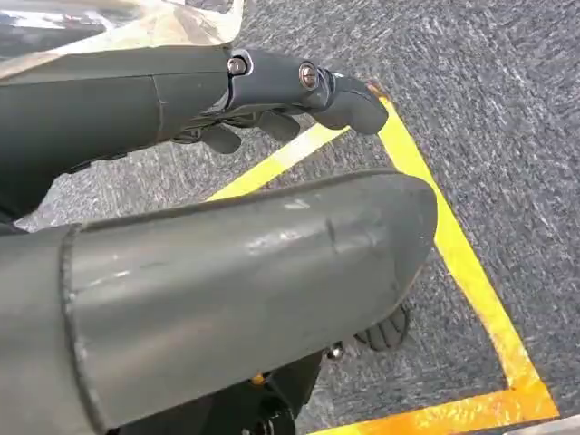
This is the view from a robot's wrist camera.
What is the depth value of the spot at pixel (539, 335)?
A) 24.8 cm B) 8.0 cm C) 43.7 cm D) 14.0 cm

C)

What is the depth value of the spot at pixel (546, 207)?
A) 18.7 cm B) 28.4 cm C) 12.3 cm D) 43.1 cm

D)

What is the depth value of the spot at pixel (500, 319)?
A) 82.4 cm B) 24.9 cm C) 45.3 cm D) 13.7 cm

C)

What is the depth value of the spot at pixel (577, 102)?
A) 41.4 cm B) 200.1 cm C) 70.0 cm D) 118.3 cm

A)

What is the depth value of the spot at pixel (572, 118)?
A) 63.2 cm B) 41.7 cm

B)

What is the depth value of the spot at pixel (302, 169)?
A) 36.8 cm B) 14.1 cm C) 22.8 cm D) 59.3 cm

D)

